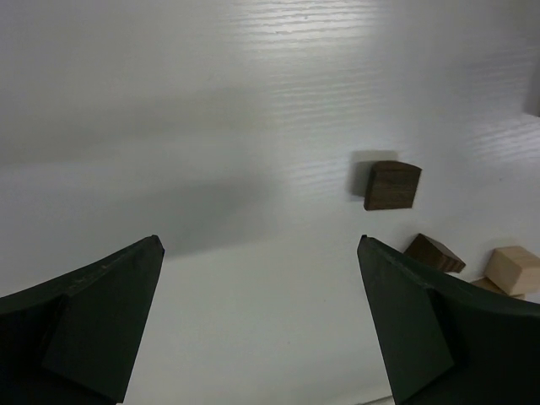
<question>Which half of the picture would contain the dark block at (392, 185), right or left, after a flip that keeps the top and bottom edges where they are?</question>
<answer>Left.</answer>
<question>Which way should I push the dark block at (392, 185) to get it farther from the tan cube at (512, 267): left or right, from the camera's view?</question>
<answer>Left.</answer>
